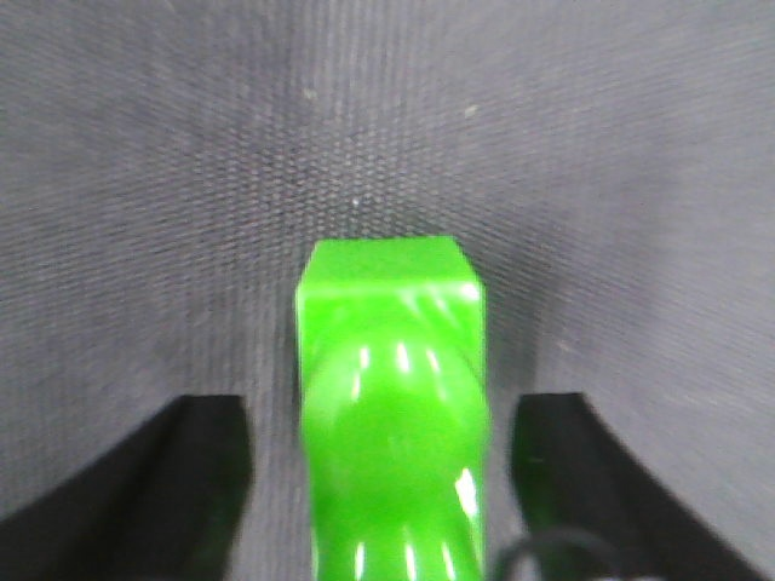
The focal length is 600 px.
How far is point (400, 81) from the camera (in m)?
0.124
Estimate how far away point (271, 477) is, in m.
0.147
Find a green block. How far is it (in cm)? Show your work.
Location: (391, 309)
Endpoints: (302, 414), (486, 407)
Span in pixels = √((486 − 302)² + (414 − 407)²) = 184 px
Physical span ≈ 3.0 cm
Depth = focal length × physical span ÷ span in pixels = 600 × 3.0 ÷ 184 = 9.8 cm
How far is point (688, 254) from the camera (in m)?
0.133
